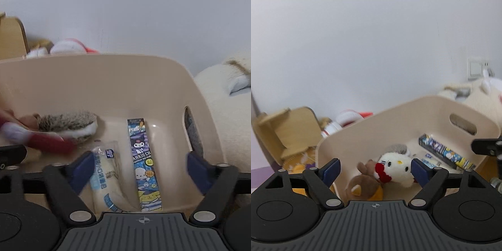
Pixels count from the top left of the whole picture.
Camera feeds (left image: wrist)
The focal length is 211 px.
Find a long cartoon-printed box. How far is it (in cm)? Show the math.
Location: (144, 162)
Edge pixels: (133, 167), (153, 162)
Size in the image = √((153 − 133)² + (167 − 162)²) = 21 px
True size ≈ 2.5 cm
Distance = focal length × true size / size in the image = 211 × 2.5 / 21 = 25.1 cm
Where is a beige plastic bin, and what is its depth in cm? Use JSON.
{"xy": [77, 78], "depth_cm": 27.6}
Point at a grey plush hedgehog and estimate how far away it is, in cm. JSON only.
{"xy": [68, 124], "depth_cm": 26.1}
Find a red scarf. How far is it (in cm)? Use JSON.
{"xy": [29, 137], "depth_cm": 18.5}
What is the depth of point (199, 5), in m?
0.329
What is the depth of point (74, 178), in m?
0.098
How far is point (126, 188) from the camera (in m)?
0.237
